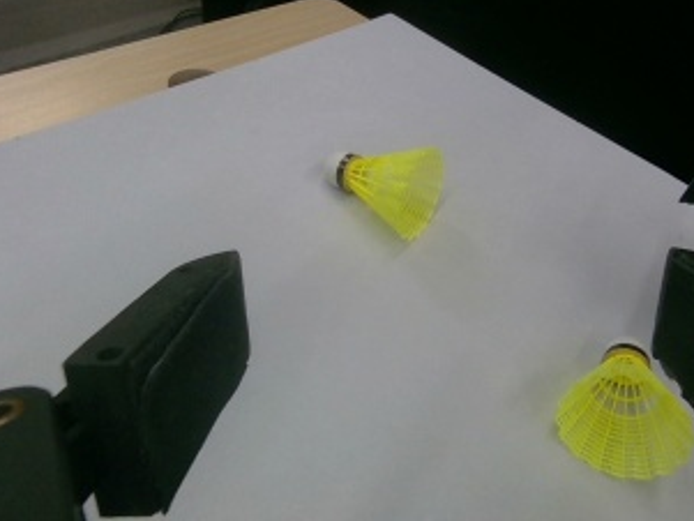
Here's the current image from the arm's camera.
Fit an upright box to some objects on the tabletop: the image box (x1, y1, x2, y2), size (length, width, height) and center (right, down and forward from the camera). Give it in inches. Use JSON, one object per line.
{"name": "yellow shuttlecock", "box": [327, 148, 445, 242], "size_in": [3.2, 2.0, 2.2], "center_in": [1.0, -1.9, 13.2]}

